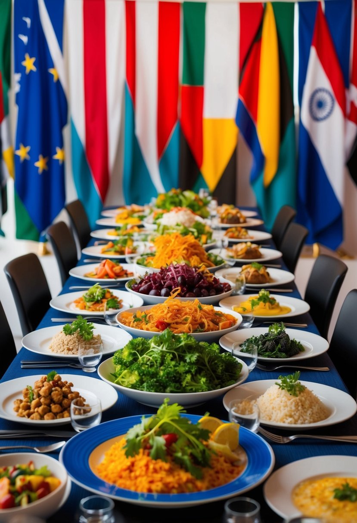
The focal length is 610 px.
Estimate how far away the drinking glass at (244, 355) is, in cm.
164.1
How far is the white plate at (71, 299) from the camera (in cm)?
236.1
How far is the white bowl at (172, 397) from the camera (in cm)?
144.8
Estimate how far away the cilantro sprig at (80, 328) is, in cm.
186.3
